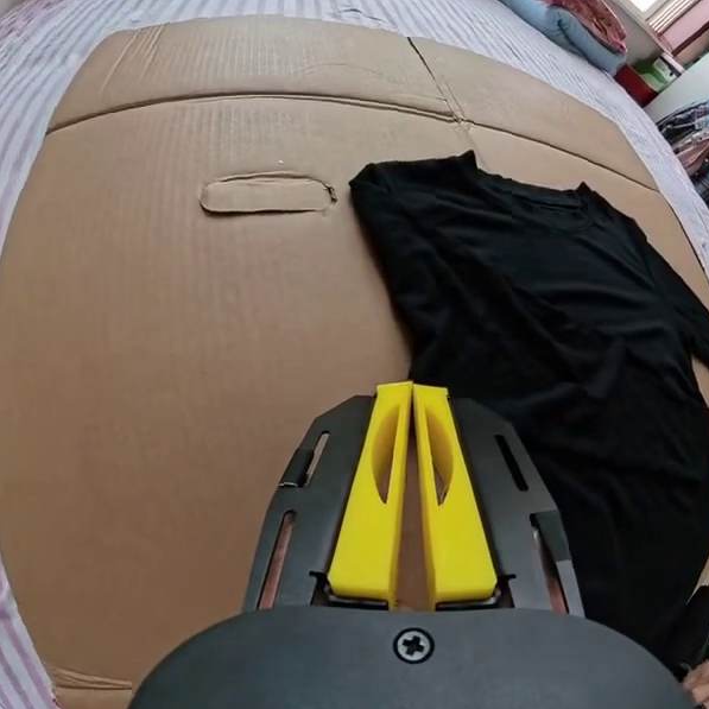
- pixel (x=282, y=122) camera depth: 35.0 centimeters
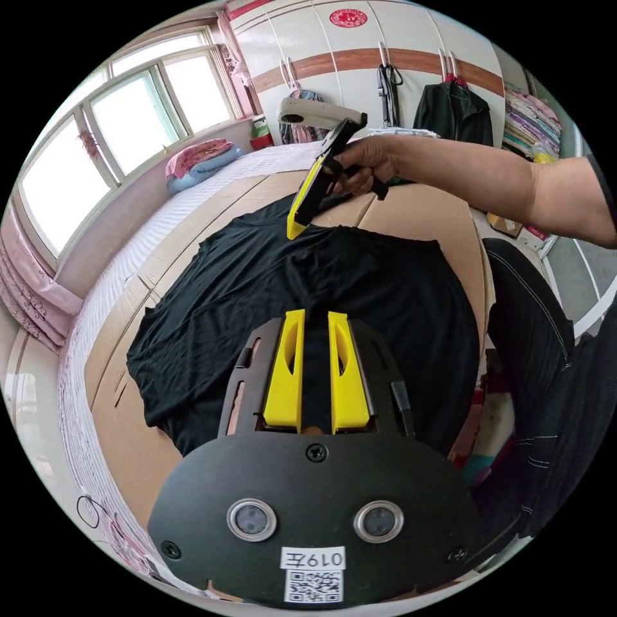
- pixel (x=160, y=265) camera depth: 57.6 centimeters
